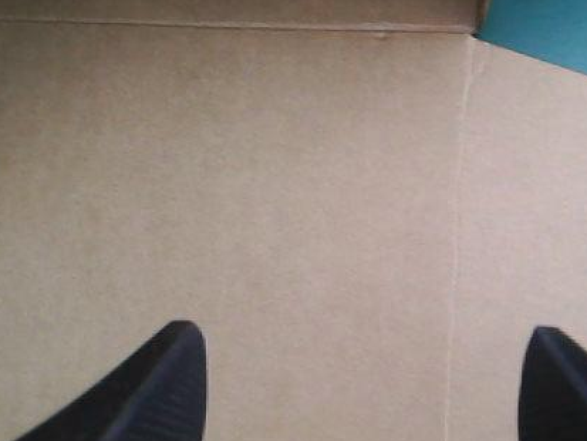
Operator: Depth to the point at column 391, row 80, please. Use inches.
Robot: Roughly 12.3 inches.
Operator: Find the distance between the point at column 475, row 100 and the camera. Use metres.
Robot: About 0.300 metres.
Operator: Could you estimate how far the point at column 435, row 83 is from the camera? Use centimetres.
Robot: About 30.6 centimetres from the camera.
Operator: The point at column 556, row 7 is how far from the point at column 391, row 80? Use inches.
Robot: About 3.1 inches apart.
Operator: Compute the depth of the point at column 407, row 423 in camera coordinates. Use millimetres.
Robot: Maybe 283 millimetres.
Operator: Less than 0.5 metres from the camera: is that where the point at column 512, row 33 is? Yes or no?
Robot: yes
